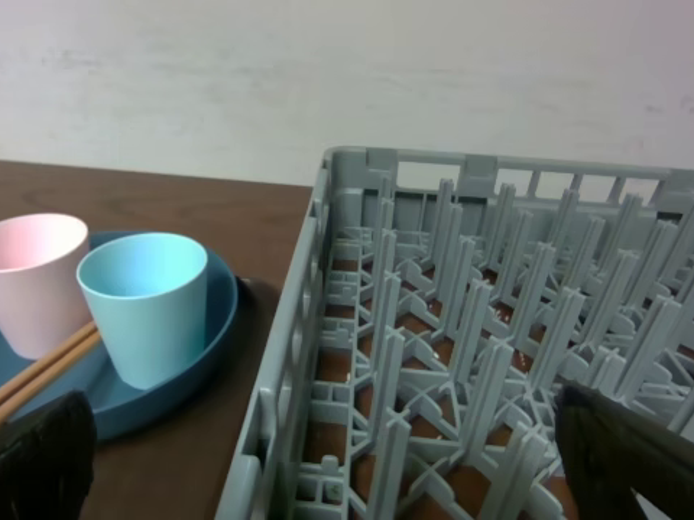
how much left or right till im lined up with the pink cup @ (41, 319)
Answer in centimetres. left: 17.8 cm
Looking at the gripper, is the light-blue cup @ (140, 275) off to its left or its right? left
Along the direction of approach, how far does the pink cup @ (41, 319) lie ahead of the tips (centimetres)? 18.4 cm
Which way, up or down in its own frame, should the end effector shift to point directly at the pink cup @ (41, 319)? down
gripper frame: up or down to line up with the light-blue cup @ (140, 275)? down
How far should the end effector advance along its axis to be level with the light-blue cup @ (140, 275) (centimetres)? 20.8 cm
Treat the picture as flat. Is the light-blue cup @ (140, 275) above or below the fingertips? above
